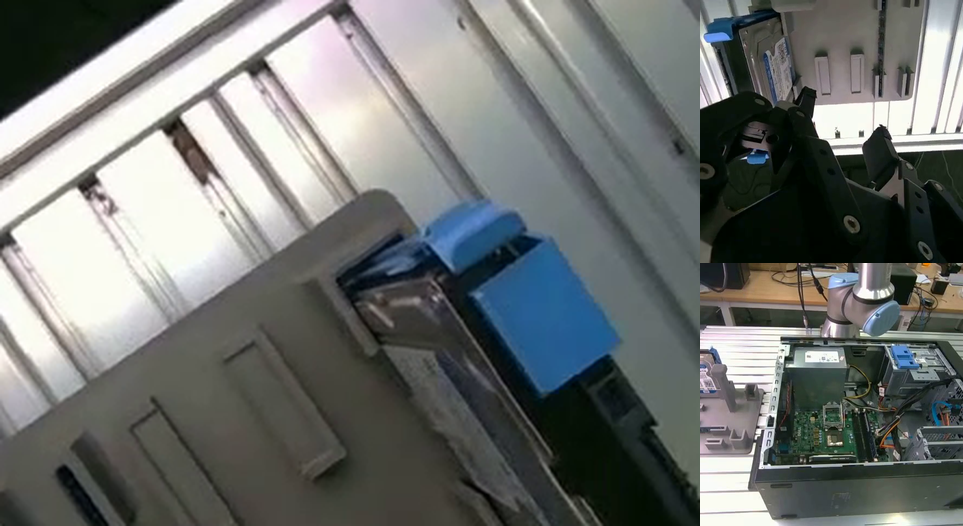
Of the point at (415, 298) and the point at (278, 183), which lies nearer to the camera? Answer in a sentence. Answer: The point at (415, 298) is closer.
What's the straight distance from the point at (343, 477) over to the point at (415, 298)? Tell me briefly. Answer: Close to 13.8 cm.
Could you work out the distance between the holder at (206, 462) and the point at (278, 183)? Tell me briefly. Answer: Just about 11.0 cm.
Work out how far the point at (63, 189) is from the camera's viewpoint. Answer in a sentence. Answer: It's roughly 32.6 cm from the lens.
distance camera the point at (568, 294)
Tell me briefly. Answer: 18.1 cm or so.
